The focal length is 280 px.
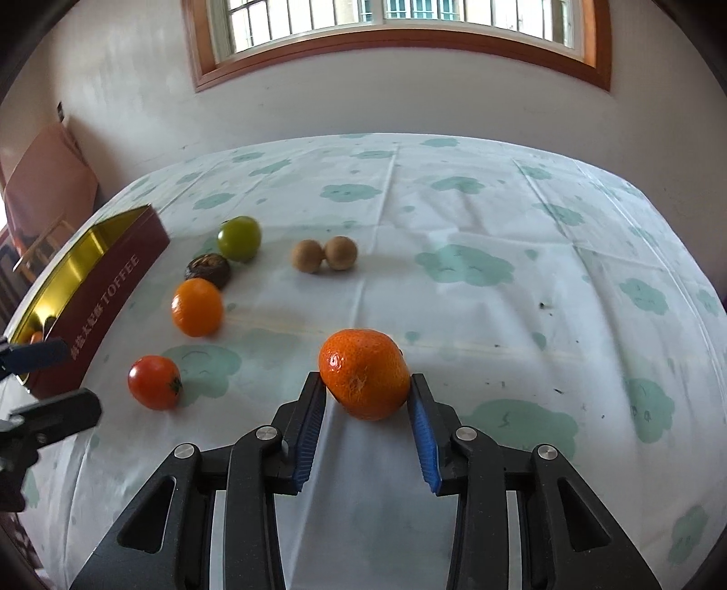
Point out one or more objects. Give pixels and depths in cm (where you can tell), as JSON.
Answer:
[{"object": "brown box", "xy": [121, 293]}, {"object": "table", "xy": [500, 273], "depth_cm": 17.5}, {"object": "dimpled orange tangerine", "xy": [364, 373], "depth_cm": 9.5}]

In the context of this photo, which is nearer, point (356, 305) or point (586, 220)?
point (356, 305)

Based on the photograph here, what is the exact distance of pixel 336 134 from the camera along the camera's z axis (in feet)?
2.664

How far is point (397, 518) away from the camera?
8.8 centimetres

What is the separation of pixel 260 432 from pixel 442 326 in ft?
0.361

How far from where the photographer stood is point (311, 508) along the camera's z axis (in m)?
0.093

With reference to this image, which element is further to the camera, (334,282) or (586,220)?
(586,220)

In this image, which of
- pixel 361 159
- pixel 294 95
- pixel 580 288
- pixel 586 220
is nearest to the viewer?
pixel 580 288

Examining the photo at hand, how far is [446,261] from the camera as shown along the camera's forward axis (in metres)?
0.187

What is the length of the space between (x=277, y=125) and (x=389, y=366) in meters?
1.050

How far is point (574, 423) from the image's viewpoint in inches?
4.04

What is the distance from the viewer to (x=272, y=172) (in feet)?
1.113

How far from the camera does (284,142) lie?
1.478 ft

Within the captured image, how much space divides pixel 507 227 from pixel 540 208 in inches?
2.91

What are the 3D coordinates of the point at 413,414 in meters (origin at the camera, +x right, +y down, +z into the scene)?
(0.019, 0.040, 0.100)

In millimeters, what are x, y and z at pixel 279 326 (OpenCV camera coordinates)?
(-50, 11, 160)

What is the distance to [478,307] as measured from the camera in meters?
0.158

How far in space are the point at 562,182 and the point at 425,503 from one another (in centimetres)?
40.6
